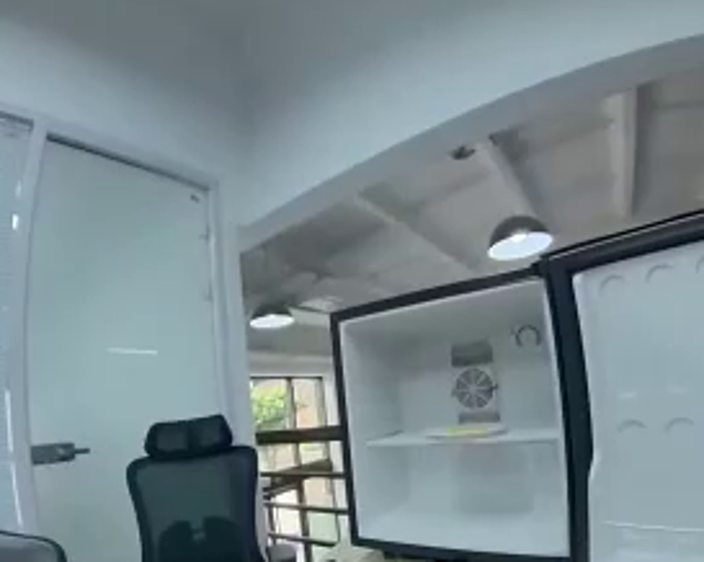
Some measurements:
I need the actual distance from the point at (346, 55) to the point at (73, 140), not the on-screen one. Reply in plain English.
The point at (73, 140) lies at a distance from the point at (346, 55) of about 1.41 m.
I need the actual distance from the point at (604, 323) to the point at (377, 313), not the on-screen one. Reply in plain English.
The point at (377, 313) lies at a distance from the point at (604, 323) of about 0.37 m.
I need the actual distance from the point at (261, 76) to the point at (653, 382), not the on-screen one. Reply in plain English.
The point at (653, 382) lies at a distance from the point at (261, 76) of about 2.74 m.
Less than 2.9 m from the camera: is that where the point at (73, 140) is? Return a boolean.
true
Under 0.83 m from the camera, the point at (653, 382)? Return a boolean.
true
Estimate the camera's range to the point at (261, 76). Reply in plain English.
Judging by eye, the point at (261, 76) is 2.51 m from the camera.
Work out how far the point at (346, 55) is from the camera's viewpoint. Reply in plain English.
The camera is separated from the point at (346, 55) by 2.07 m.
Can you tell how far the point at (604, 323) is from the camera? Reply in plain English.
The scene depth at the point at (604, 323) is 0.44 m.
